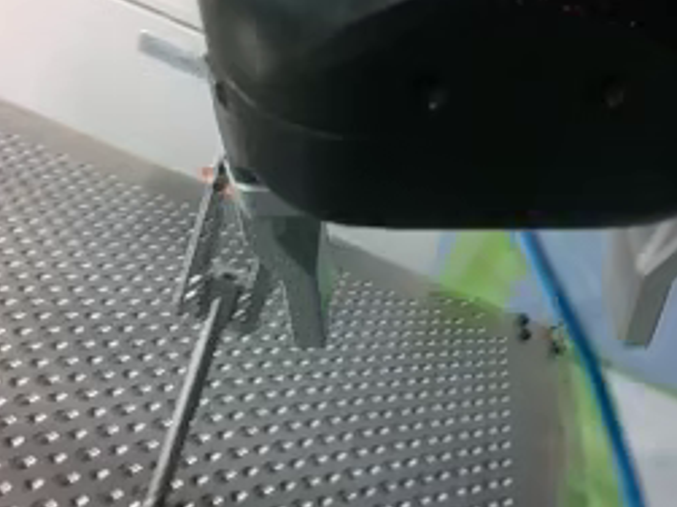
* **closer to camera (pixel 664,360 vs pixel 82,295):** pixel 82,295
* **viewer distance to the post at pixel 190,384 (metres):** 0.334
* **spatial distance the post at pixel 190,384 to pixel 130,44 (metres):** 0.927
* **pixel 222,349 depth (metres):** 0.506
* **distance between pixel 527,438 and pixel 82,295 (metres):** 0.297
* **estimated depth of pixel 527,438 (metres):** 0.535
